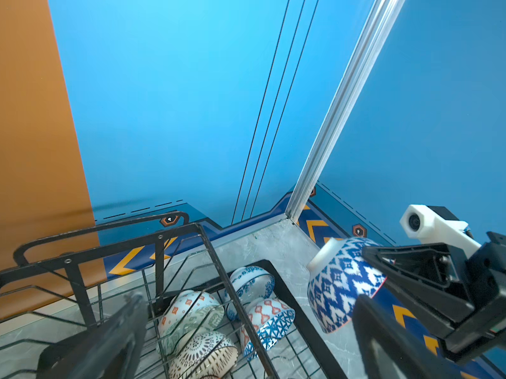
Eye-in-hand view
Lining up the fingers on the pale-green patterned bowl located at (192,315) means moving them 9.3cm left and 24.0cm down.
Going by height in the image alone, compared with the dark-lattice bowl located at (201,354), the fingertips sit higher.
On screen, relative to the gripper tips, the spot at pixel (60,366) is lower.
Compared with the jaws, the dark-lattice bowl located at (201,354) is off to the left.
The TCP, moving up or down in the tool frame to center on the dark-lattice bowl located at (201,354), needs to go 26.1cm down.
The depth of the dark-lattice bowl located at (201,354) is 31.3cm.
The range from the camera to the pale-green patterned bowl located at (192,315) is 34.2cm.
